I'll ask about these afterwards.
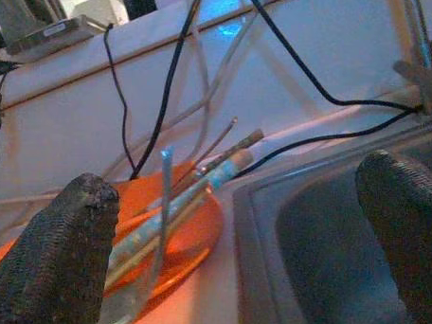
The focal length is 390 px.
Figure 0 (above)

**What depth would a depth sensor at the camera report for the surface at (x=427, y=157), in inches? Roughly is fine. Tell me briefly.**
Maybe 16 inches.

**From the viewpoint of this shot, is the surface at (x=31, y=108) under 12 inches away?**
no

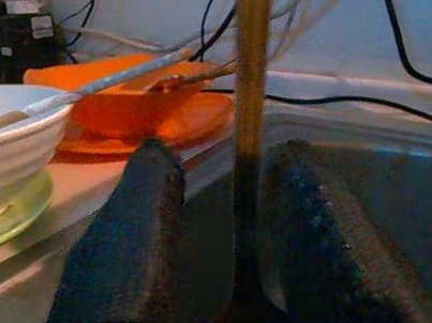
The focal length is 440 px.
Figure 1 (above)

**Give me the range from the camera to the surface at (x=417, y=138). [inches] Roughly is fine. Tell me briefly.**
Somewhere near 16 inches.

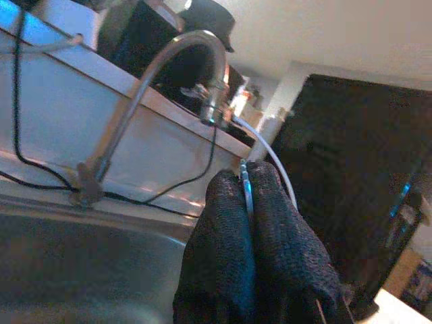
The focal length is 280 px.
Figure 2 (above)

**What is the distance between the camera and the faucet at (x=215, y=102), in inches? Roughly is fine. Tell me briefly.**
13 inches, roughly.

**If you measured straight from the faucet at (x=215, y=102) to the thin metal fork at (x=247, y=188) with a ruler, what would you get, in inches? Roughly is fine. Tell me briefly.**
10 inches

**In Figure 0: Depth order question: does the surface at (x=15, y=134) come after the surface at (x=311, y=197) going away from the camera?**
yes

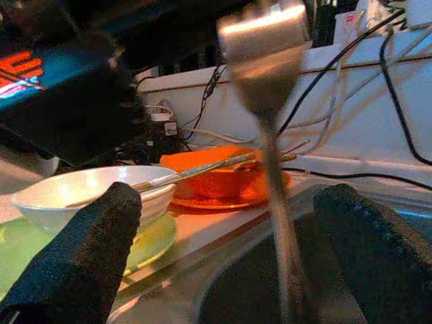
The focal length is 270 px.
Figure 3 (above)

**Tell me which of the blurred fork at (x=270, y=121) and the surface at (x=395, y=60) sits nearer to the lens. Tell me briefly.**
Should be the blurred fork at (x=270, y=121).

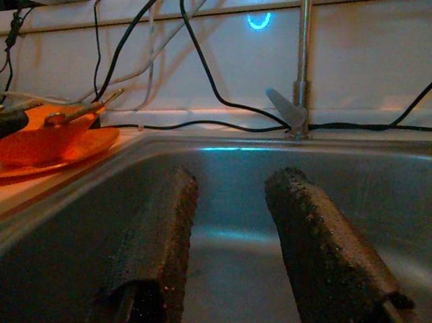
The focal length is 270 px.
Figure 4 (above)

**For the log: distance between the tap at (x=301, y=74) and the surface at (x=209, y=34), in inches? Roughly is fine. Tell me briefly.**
Around 7 inches, point to point.

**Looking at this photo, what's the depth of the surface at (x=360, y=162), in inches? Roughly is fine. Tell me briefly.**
About 14 inches from the camera.

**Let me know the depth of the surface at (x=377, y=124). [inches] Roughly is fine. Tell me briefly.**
Estimated at 16 inches.

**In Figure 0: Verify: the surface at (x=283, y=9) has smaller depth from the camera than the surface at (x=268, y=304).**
no

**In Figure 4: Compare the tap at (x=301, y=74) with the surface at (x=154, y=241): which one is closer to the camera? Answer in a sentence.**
That's the surface at (x=154, y=241).

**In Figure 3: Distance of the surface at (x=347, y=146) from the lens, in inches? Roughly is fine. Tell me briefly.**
Somewhere near 19 inches.

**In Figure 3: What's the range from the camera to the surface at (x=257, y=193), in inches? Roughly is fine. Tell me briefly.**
Around 16 inches.

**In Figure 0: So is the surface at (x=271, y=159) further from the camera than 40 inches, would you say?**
no

